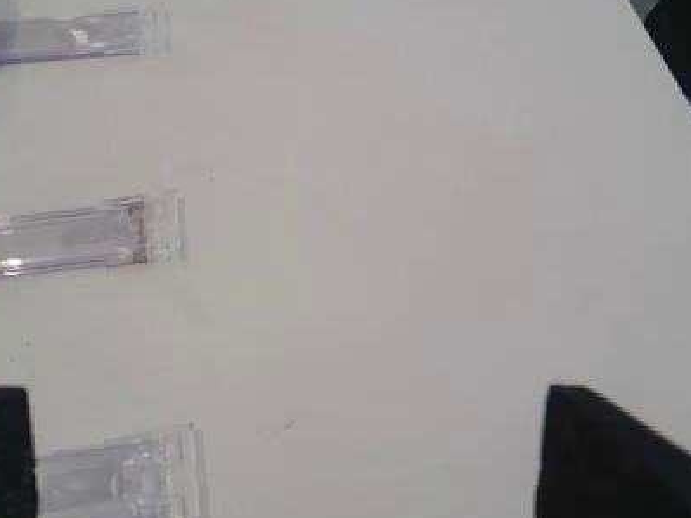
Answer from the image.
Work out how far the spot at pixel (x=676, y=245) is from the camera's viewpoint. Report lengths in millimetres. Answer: about 383 mm
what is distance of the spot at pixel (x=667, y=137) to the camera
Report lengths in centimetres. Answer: about 42.4 cm
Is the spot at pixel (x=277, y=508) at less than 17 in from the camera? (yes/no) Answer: yes
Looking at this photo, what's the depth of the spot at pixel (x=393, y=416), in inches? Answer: about 12.5 in
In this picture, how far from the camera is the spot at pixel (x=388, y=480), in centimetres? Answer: about 30.1 cm
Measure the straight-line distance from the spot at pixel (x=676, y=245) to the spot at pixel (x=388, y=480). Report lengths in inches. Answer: about 6.9 in
